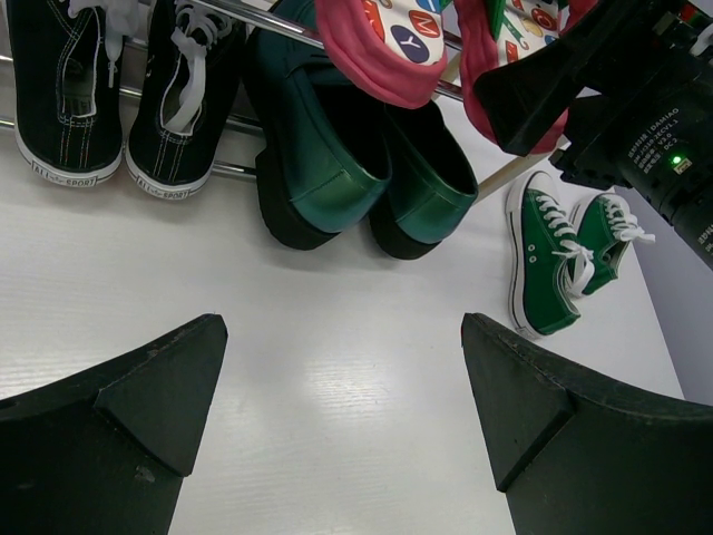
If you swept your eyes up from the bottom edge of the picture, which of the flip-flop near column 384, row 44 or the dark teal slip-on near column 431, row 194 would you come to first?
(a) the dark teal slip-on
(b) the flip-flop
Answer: a
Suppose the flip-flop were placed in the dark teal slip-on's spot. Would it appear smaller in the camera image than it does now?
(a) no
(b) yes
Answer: b
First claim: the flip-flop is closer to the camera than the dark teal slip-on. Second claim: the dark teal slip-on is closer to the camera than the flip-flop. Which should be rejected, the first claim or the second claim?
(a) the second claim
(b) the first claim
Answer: a
